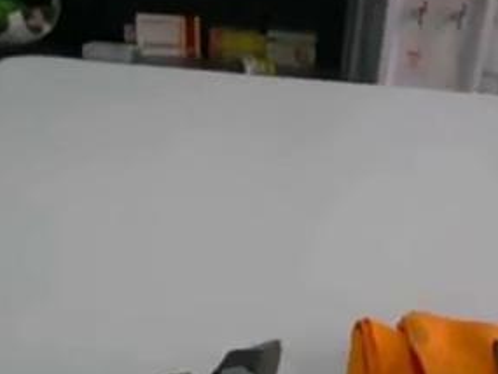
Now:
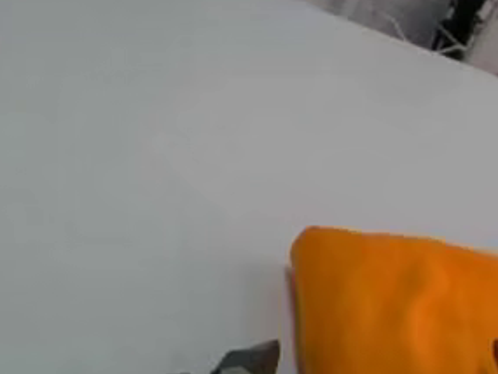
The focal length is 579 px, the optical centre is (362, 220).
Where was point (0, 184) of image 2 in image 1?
[166, 259]
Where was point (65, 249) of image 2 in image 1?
[213, 296]
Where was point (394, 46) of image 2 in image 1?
[495, 103]
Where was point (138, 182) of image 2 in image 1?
[267, 244]
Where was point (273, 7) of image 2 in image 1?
[377, 97]
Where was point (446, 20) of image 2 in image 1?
out of view
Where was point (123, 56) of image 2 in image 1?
[253, 159]
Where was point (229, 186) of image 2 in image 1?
[342, 237]
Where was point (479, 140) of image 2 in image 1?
out of view
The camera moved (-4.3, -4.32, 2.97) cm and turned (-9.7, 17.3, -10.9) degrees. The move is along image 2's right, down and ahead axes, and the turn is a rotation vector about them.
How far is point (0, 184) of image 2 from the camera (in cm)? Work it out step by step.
Match in image 1: (166, 259)
Lens distortion: small
Without the rotation = (166, 259) rotated by (9.7, -17.3, 10.9) degrees = (-56, 95)
Shift in y = 95 - 184 = -89 px
Pixels from centre = 95 - 220 = -125 px
Depth = (focal length * move down - pixels from centre * move ahead) / shift = (579 * (-4.32) - (-125) * 2.97) / (-89) = (-2501.28 - (-371.25)) / (-89) = -2130.03 / (-89) = 23.9 cm
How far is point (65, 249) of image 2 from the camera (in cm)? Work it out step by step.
Match in image 1: (213, 296)
Lens distortion: small
Without the rotation = (213, 296) rotated by (9.7, -17.3, 10.9) degrees = (2, 149)
Shift in y = 149 - 249 = -100 px
Pixels from centre = 149 - 220 = -71 px
Depth = (focal length * move down - pixels from centre * move ahead) / shift = (579 * (-4.32) - (-71) * 2.97) / (-100) = (-2501.28 - (-210.87)) / (-100) = -2290.41 / (-100) = 22.9 cm
